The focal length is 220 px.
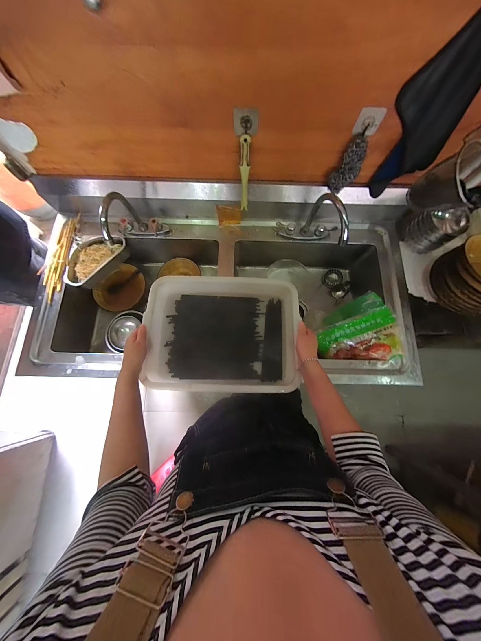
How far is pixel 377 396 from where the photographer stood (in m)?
1.31

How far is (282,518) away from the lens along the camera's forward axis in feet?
0.66

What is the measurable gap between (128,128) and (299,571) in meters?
0.82

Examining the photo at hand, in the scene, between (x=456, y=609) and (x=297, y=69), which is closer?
(x=456, y=609)

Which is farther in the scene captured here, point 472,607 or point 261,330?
point 261,330

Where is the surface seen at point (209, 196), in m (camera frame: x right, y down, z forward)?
(-0.096, -0.387, 0.682)

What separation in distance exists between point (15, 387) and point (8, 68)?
1556 mm

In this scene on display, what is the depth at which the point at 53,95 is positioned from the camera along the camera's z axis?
0.47 metres

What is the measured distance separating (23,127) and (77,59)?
0.848 feet

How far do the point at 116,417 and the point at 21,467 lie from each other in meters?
0.95

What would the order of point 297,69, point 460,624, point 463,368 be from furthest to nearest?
point 463,368, point 297,69, point 460,624

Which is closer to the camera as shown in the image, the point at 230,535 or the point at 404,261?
the point at 230,535

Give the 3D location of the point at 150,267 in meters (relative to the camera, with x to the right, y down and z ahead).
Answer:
(-0.381, -0.223, 0.928)

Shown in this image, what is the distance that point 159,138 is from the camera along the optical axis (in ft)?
1.84

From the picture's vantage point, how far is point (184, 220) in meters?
0.75

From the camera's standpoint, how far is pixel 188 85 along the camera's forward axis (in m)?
0.45

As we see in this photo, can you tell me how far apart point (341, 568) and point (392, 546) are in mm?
47

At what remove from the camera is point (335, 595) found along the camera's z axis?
0.16m

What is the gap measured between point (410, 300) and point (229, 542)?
79.8cm

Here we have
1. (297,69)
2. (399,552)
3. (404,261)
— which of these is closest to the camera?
(399,552)

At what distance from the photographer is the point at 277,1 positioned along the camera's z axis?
0.35 meters

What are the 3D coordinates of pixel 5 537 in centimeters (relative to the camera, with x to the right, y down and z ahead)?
(-91.3, 84.3, 85.2)

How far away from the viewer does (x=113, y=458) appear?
0.39 metres
